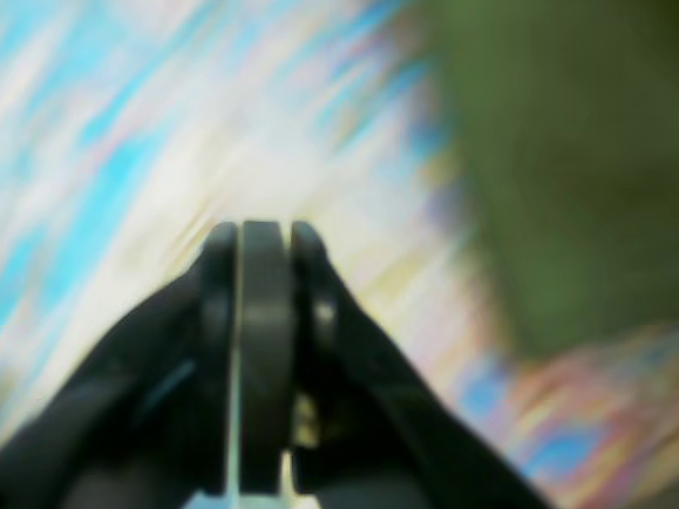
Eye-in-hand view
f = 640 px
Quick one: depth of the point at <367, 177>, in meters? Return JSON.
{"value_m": 0.189}
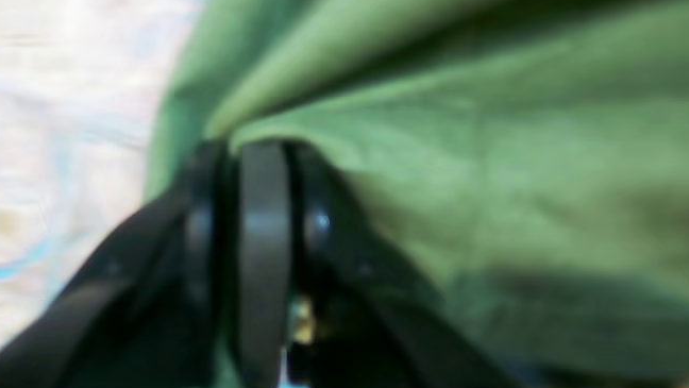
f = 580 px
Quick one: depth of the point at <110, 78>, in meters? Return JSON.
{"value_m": 0.216}
